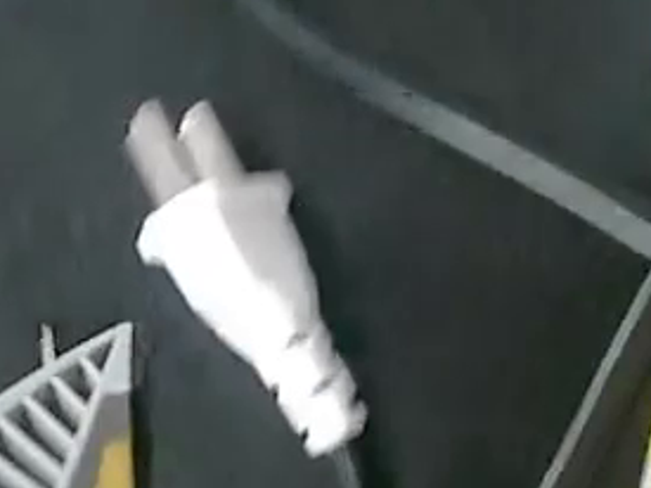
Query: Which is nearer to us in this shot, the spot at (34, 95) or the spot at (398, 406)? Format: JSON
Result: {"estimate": "spot at (398, 406)"}
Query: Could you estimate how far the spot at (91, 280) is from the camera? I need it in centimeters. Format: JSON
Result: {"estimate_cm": 17.4}
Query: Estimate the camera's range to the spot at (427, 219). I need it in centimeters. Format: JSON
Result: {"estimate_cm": 15.8}
